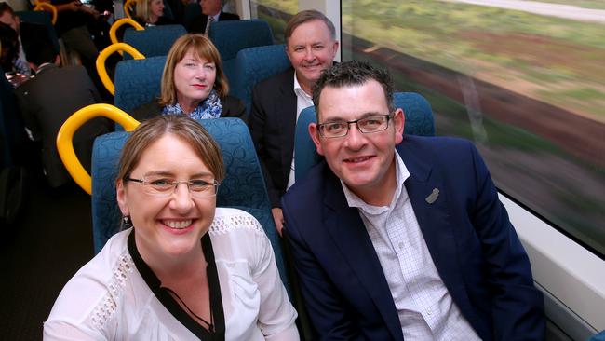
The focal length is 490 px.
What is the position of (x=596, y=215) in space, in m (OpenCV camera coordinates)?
(0.84, 0.13, 1.40)

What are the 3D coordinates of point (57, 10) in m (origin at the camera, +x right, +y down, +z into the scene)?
(-3.03, -1.97, 6.03)

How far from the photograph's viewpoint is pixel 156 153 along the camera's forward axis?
3.37ft

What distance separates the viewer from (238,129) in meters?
1.39

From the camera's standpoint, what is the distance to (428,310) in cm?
133

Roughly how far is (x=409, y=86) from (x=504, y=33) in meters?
0.80

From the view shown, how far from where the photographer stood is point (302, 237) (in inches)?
52.1

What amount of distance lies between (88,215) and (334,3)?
2096 mm

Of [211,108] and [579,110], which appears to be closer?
[579,110]

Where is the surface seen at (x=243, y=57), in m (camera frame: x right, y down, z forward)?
(-0.31, -0.59, 2.54)

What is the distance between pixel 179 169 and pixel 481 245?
2.79 ft

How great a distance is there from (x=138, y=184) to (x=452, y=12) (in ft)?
5.02

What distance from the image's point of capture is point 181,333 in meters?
1.05

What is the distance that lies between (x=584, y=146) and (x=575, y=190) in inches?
5.6

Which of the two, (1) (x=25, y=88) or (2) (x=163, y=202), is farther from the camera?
(1) (x=25, y=88)

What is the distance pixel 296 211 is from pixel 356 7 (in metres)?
1.98

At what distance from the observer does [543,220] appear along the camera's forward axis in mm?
1545

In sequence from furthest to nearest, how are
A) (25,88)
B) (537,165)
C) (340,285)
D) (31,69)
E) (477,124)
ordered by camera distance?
1. (31,69)
2. (25,88)
3. (477,124)
4. (537,165)
5. (340,285)

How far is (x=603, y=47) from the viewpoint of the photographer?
1.28 metres

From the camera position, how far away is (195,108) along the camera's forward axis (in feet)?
7.45

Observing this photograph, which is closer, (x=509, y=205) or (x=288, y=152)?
(x=509, y=205)

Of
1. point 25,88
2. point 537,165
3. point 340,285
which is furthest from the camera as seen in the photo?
point 25,88

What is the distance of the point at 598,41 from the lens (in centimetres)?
129
